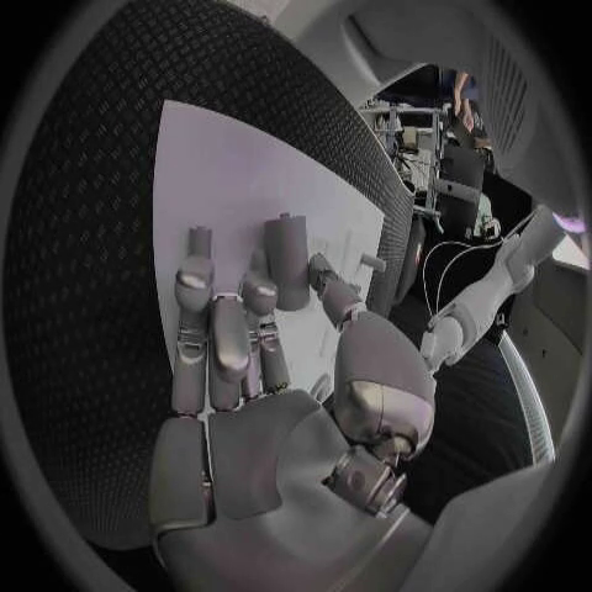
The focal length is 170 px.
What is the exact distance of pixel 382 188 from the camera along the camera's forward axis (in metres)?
0.291

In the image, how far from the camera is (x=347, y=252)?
9.20 inches

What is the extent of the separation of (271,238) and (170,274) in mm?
78

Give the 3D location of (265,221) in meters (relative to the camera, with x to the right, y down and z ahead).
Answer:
(-0.023, -0.051, 0.135)

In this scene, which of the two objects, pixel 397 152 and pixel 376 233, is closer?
pixel 376 233

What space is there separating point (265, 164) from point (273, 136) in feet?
0.073

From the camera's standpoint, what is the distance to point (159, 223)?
3.14 inches

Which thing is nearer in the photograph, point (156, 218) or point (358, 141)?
point (156, 218)

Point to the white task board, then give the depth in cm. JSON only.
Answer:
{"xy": [211, 185], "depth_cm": 9.6}

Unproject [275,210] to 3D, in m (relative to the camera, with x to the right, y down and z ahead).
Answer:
(-0.015, -0.060, 0.138)

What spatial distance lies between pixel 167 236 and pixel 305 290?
0.365 ft

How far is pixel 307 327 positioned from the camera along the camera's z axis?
22.3 centimetres

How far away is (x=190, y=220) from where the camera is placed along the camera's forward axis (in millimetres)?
94

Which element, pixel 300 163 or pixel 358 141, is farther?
pixel 358 141

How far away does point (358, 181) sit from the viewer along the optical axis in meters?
0.218

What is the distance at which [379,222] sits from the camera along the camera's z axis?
12.12 inches

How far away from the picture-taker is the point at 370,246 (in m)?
0.298

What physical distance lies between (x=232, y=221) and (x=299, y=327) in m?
0.134
